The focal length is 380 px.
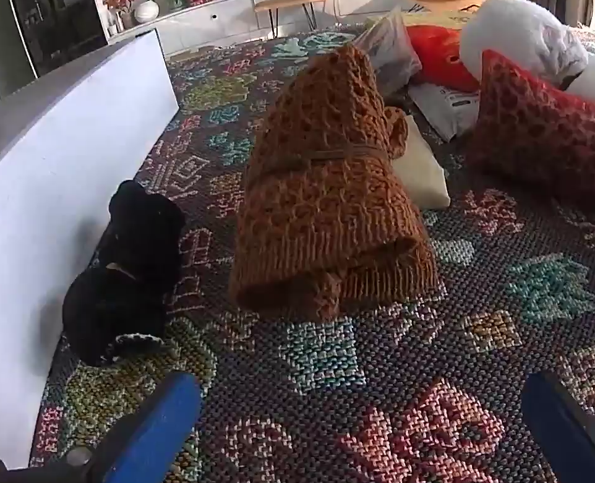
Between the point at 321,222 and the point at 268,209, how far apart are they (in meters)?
0.024

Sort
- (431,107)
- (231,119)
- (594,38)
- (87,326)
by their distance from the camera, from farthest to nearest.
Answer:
(594,38) → (231,119) → (431,107) → (87,326)

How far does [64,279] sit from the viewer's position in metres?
0.207

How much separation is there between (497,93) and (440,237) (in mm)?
88

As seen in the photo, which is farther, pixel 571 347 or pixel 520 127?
pixel 520 127

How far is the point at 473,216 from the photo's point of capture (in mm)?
198

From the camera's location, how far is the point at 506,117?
0.179 m

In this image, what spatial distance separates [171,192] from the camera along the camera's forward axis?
0.275m

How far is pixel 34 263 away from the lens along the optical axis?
0.182m

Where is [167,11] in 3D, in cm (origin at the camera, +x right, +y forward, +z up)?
(-105.0, 239.4, 172.8)

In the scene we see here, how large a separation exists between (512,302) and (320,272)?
0.092m

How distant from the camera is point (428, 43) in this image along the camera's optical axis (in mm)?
284

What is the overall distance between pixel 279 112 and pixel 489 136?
124 mm

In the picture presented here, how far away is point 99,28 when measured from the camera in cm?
236.0

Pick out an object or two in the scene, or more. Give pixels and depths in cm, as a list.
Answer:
- woven cloth (415, 457): 11.6 cm

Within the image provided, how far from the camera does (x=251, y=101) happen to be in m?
0.364

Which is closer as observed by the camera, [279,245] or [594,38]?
[279,245]

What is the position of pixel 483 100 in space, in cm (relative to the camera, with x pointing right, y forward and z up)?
(10.4, 19.0, 8.4)
